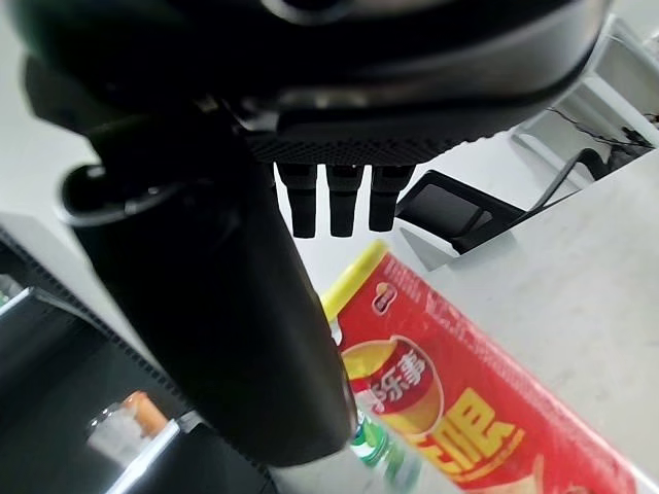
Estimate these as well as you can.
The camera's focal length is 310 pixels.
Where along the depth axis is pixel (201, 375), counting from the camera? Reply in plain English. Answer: Close to 0.068 metres.
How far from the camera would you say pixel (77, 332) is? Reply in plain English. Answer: Estimated at 0.729 metres.
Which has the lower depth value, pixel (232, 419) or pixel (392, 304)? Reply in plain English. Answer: Closer: pixel (232, 419)
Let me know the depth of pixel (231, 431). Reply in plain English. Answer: Somewhere near 0.076 metres.
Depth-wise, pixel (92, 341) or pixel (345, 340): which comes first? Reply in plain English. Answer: Going with pixel (345, 340).
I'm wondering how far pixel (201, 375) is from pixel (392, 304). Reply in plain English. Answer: It's about 0.095 metres.
